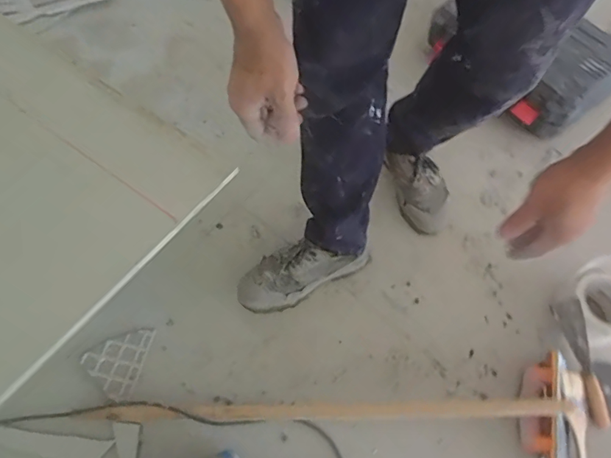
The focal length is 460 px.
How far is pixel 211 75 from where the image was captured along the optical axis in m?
1.074

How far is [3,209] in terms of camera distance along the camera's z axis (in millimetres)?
613

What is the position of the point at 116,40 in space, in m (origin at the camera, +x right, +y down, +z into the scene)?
(-0.462, -0.463, 1.137)

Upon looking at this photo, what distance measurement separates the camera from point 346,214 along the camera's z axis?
0.733 m

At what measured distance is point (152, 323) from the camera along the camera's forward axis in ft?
2.642

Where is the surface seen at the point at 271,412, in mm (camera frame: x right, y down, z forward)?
(-53, 291, 728)

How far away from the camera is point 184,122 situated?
3.347 ft

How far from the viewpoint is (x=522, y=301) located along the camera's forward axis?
31.99 inches

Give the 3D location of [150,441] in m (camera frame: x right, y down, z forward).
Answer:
(-0.235, 0.325, 0.705)

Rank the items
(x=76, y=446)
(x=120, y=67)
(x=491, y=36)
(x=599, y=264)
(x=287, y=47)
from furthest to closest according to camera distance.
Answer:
(x=120, y=67) > (x=599, y=264) > (x=76, y=446) > (x=491, y=36) > (x=287, y=47)

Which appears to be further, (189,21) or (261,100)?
(189,21)

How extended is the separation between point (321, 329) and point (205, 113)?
1.800 ft

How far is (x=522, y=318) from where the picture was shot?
79.8cm

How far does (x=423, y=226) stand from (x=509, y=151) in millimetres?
332

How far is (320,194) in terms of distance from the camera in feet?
2.423

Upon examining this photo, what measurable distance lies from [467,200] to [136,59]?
0.831 metres

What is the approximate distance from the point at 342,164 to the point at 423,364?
0.371m

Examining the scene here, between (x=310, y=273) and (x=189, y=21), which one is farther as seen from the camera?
(x=189, y=21)

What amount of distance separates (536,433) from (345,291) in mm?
383

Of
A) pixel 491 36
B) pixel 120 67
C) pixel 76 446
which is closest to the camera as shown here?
pixel 491 36

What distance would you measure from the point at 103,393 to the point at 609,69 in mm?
1136

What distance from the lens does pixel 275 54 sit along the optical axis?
0.434 metres

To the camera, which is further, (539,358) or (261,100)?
(539,358)
